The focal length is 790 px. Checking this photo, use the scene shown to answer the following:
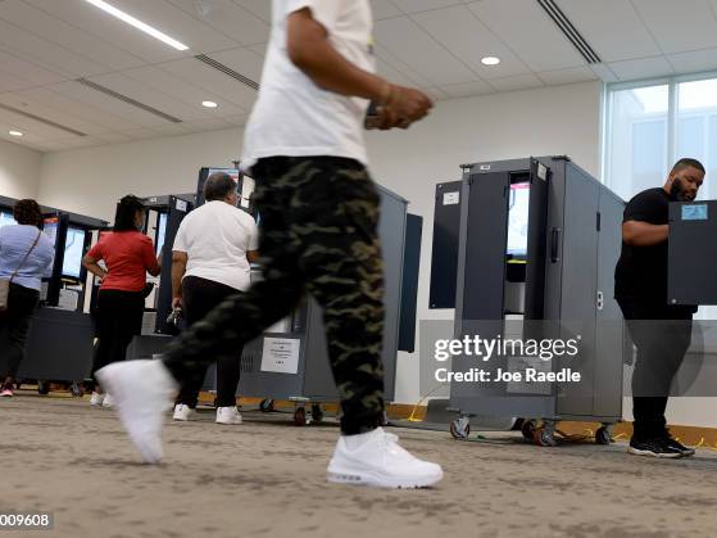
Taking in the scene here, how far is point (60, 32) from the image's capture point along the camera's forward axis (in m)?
7.08

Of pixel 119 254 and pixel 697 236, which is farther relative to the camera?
pixel 119 254

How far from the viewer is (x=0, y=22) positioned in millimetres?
6965

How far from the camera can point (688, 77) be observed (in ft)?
23.0

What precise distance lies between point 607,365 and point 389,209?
1.64m

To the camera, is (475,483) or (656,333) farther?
(656,333)

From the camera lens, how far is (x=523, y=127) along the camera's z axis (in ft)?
24.9

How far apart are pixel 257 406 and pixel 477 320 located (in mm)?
3316

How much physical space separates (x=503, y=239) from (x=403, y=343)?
55.7 inches

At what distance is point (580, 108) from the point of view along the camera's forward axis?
731cm

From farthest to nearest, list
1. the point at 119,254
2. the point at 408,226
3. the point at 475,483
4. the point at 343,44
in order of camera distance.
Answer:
the point at 408,226
the point at 119,254
the point at 475,483
the point at 343,44

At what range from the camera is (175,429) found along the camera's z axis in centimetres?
312

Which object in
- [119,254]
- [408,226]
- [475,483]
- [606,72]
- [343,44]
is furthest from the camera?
[606,72]

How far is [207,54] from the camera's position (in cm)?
731

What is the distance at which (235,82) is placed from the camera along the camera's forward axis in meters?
7.97

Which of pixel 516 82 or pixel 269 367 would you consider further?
pixel 516 82

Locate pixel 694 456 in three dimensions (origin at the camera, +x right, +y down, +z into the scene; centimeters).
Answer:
(173, 96, 406)

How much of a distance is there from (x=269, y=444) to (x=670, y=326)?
1.96 metres

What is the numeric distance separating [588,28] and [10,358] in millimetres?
4954

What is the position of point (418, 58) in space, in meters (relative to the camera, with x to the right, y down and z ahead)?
(0.54, -1.89, 7.09)

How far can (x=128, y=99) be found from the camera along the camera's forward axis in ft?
28.7

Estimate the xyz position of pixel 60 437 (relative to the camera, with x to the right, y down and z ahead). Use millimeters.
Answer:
(-907, 512, 2389)

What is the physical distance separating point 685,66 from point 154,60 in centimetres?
486
